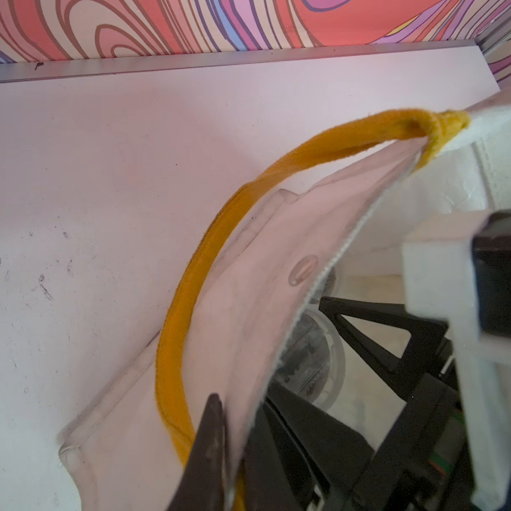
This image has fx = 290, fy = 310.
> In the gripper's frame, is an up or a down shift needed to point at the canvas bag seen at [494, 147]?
Up.
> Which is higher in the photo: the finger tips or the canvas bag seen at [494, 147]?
The canvas bag seen at [494, 147].
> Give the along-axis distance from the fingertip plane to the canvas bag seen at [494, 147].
Approx. 10.5 cm.
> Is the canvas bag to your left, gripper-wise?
no
